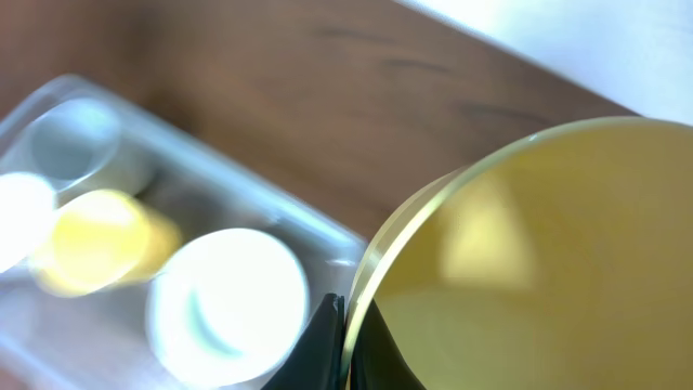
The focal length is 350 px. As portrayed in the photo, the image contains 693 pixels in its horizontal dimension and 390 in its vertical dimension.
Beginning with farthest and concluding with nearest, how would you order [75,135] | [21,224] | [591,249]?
[75,135] > [21,224] > [591,249]

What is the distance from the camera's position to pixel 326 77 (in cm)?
41.2

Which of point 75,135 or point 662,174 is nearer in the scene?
point 662,174

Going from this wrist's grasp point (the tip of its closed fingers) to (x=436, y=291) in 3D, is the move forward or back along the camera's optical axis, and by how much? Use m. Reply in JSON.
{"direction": "forward", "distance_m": 0.031}

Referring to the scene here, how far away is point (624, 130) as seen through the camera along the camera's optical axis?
9.6 cm

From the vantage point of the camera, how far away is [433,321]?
0.413 ft

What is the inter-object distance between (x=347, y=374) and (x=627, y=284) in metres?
0.120

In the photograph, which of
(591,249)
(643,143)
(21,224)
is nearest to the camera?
(643,143)

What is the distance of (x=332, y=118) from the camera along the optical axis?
0.397 metres

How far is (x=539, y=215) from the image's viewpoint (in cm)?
12.4

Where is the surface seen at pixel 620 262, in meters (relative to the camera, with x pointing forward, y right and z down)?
(0.125, 0.100, 0.025)

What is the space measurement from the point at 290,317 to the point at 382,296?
187 millimetres

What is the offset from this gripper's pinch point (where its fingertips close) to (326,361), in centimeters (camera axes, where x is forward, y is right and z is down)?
(-3.2, -0.3, -0.5)

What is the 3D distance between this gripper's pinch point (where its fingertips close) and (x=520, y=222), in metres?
0.074

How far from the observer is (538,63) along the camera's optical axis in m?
0.408

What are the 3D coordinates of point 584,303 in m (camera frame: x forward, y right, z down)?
(0.130, 0.090, 0.041)

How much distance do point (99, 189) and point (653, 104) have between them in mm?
563

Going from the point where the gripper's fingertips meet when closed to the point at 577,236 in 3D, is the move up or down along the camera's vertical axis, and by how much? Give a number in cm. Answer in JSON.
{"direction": "up", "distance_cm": 1.9}

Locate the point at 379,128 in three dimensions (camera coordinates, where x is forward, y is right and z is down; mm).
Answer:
(392, 40, -73)

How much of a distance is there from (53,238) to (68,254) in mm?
16

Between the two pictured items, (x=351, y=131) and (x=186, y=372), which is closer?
(x=186, y=372)

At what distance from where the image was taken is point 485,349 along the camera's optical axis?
12.9cm

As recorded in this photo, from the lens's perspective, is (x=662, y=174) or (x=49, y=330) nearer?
(x=662, y=174)

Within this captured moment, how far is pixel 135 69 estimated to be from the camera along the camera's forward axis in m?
0.419

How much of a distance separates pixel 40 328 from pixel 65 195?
0.493 feet

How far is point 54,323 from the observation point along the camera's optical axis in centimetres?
33.5

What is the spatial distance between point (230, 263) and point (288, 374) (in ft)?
0.838
